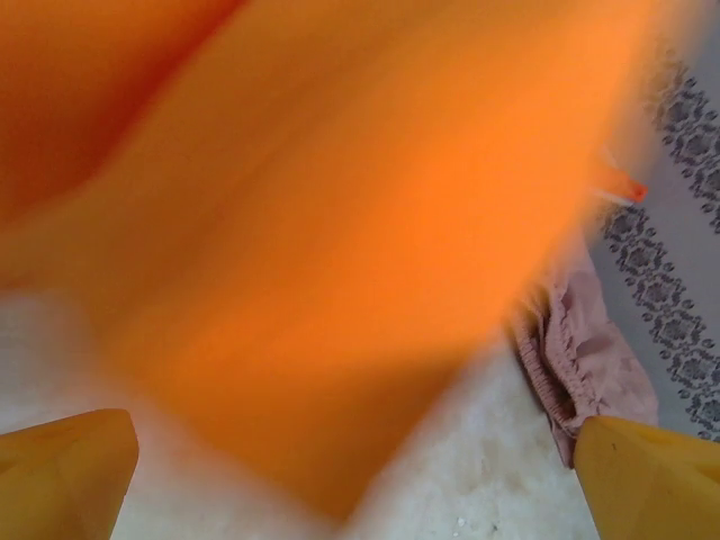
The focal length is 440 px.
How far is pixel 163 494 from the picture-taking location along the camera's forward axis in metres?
0.23

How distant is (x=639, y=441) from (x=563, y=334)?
0.45 m

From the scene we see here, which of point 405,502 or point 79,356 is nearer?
point 79,356

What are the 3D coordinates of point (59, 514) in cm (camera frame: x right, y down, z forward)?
(-4.8, 4.0, 7.2)

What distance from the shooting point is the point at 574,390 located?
1.461 ft

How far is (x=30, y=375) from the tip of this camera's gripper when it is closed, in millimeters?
200

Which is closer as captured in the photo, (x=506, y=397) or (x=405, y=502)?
(x=405, y=502)

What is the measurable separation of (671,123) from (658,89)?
59mm

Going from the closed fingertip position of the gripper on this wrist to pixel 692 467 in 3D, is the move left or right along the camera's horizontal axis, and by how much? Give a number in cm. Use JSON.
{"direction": "right", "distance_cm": 5.3}

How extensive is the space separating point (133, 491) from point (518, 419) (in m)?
0.36

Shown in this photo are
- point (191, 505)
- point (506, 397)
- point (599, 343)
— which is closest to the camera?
point (191, 505)

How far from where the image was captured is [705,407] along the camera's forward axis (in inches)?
24.42

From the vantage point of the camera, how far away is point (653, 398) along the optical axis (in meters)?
0.56

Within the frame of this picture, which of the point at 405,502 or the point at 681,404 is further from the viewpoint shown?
the point at 681,404

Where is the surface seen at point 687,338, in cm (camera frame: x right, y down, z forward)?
(48.9, 9.4, 63.7)

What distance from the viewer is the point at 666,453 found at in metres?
0.07

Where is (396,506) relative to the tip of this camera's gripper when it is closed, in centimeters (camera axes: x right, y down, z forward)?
(3.1, 13.1, 21.9)

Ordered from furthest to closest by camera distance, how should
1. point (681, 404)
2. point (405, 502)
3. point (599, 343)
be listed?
point (681, 404) → point (599, 343) → point (405, 502)

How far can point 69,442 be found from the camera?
2.98 inches

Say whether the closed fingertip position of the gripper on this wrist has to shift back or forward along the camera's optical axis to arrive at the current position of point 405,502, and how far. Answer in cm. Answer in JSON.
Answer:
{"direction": "forward", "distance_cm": 22.5}

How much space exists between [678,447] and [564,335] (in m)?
0.45

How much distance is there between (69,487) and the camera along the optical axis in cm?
7.4

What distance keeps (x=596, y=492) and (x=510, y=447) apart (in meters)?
0.36

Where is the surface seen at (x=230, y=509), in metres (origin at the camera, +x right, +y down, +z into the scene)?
(-0.068, 0.132, 0.245)

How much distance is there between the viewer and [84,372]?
0.23 metres

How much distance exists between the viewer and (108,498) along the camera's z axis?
0.09 m

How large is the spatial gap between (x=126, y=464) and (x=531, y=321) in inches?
18.26
